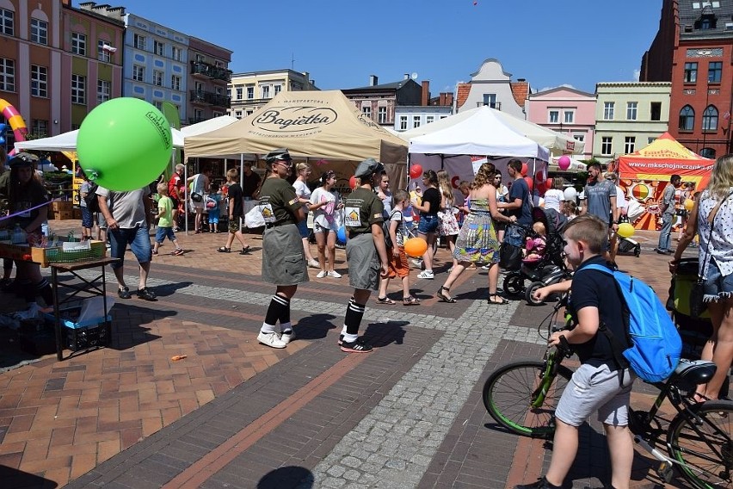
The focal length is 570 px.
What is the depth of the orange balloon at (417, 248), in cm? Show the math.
Edges: (403, 247), (427, 247)
Physical size ≈ 28.6 cm
Size in pixels = 427 - 403 = 24 px
Depth = focal length × physical size / size in pixels = 570 × 28.6 / 24 = 679.2 cm
